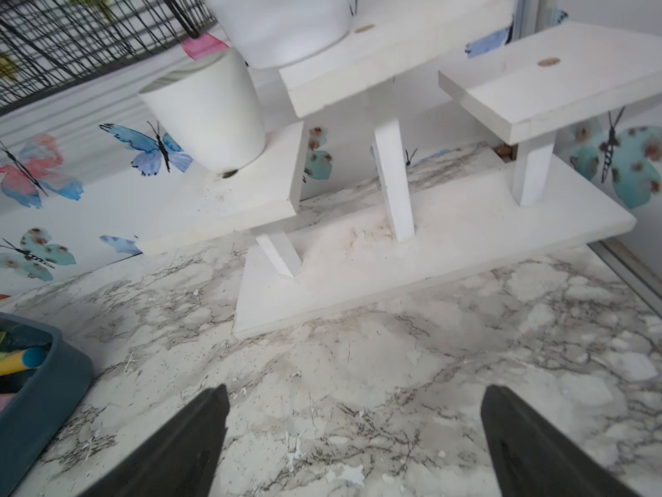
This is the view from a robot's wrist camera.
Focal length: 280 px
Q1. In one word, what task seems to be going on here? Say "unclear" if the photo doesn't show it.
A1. Unclear

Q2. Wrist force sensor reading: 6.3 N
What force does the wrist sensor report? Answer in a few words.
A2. 6.3 N

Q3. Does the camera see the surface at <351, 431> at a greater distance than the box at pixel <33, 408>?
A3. no

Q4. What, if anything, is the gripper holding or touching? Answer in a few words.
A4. Nothing that can be seen

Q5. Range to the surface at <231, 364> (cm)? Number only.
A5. 33.8

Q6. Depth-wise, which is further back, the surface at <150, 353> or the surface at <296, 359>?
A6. surface at <150, 353>

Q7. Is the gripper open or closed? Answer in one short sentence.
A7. The gripper is open.

